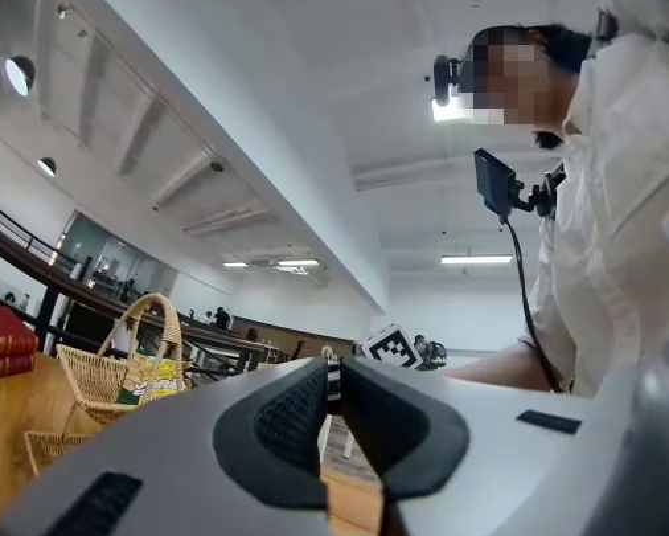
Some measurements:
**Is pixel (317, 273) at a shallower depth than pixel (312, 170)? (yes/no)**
No.

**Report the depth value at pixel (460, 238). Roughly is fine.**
3.5 metres.

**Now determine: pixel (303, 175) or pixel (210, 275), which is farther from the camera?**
Pixel (210, 275).

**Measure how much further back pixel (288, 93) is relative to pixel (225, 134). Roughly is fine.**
0.5 metres.

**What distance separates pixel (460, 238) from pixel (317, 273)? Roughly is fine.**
3.6 metres.

